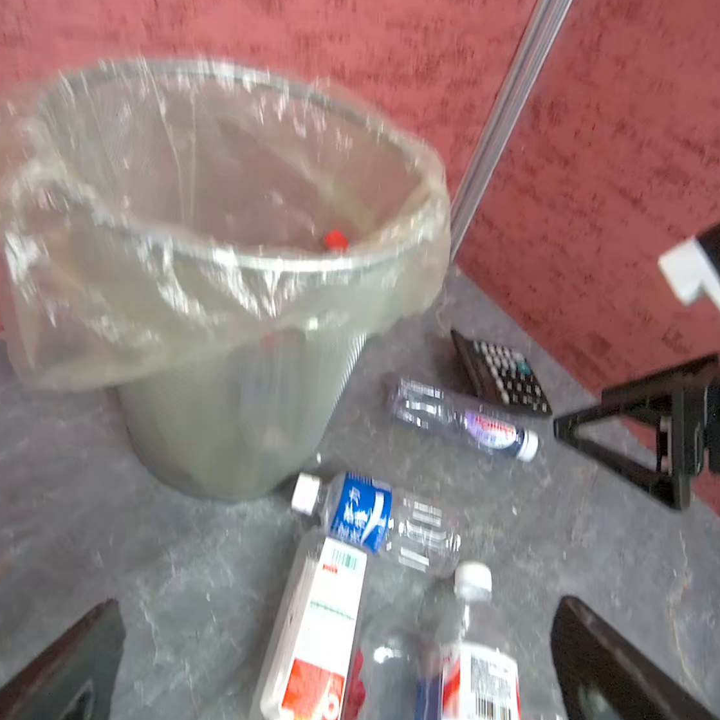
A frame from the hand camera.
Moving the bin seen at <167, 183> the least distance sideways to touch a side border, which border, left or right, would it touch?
left
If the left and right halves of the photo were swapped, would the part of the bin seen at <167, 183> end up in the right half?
yes
